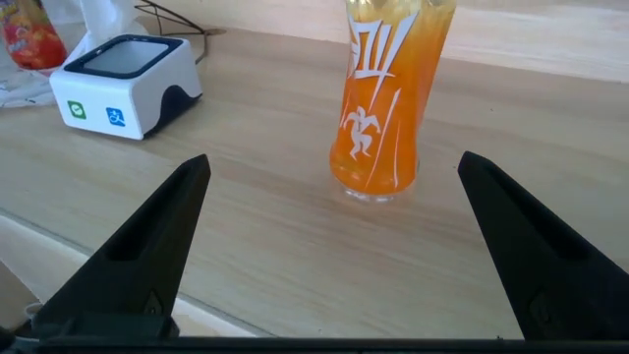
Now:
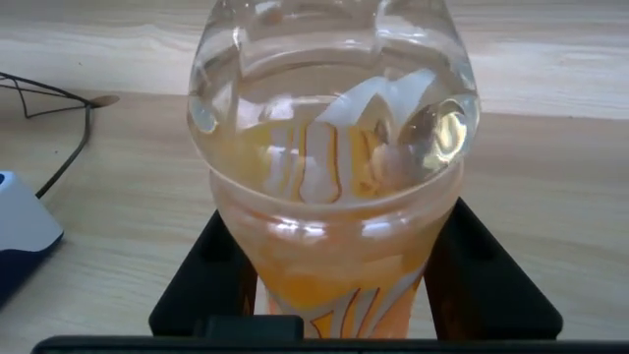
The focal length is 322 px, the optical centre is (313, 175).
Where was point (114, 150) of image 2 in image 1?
[227, 60]
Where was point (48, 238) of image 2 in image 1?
[195, 92]
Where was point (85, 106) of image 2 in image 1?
[202, 33]
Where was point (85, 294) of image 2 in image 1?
[217, 124]
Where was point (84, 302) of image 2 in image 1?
[217, 127]
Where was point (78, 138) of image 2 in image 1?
[200, 50]
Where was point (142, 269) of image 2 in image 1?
[252, 118]
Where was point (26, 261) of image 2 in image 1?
[184, 99]
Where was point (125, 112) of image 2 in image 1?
[232, 40]
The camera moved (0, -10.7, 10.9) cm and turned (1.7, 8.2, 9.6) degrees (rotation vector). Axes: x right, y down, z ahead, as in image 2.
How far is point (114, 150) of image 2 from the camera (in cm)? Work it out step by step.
Same point in image 1: (227, 60)
Lens distortion: small
Without the rotation = (227, 60) rotated by (-1.7, -8.2, -9.6) degrees = (158, 85)
Shift in y = 85 - 150 = -65 px
Pixels from centre = 85 - 175 = -90 px
Depth = (focal length * move down - pixels from centre * move ahead) / shift = (322 * (-10.7) - (-90) * 10.9) / (-65) = (-3445.4 - (-981)) / (-65) = -2464.4 / (-65) = 37.9 cm
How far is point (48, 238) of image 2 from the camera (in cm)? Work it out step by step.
Same point in image 1: (195, 92)
Lens distortion: small
Without the rotation = (195, 92) rotated by (-1.7, -8.2, -9.6) degrees = (128, 123)
Shift in y = 123 - 238 = -115 px
Pixels from centre = 123 - 175 = -52 px
Depth = (focal length * move down - pixels from centre * move ahead) / shift = (322 * (-10.7) - (-52) * 10.9) / (-115) = (-3445.4 - (-566.8)) / (-115) = -2878.6 / (-115) = 25.0 cm
